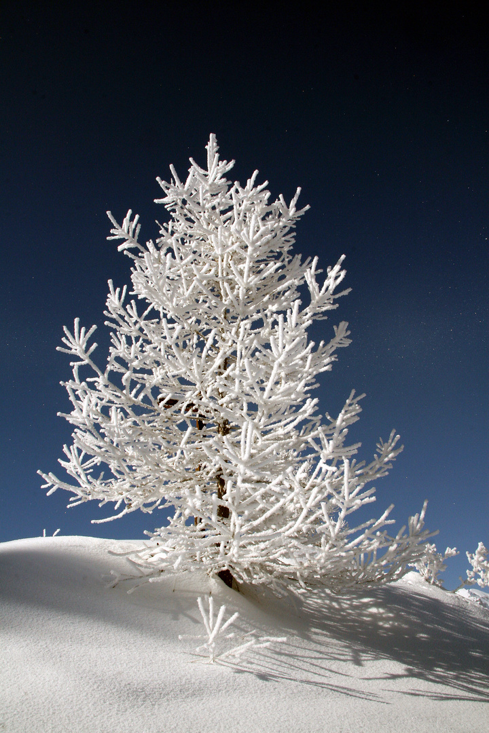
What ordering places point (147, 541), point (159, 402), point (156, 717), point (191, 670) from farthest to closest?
point (159, 402), point (147, 541), point (191, 670), point (156, 717)

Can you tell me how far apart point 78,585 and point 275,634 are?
7.26ft

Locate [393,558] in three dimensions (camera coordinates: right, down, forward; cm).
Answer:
(169, 219, 443)

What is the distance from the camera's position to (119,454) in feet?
14.4

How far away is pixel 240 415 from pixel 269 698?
221 centimetres

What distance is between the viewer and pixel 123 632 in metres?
3.59

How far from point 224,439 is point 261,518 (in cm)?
95

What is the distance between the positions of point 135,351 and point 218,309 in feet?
4.30

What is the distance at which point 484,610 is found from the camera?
7.31 metres

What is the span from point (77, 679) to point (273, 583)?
2.41 meters

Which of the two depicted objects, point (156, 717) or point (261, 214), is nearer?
point (156, 717)

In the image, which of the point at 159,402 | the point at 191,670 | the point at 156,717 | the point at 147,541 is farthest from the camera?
the point at 159,402

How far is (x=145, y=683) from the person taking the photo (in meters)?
2.88

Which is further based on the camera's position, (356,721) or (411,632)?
(411,632)

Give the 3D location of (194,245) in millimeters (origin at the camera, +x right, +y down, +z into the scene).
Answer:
(-724, -1759, 5656)

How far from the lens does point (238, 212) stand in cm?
593

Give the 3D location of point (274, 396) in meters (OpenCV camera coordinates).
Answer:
(0.27, 0.27, 3.44)

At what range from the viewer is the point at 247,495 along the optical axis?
15.8 feet

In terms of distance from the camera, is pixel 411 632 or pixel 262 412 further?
pixel 411 632

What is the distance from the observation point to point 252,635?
396 cm

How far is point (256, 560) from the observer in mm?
3656

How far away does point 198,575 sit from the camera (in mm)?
4926

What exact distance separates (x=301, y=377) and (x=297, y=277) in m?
1.99
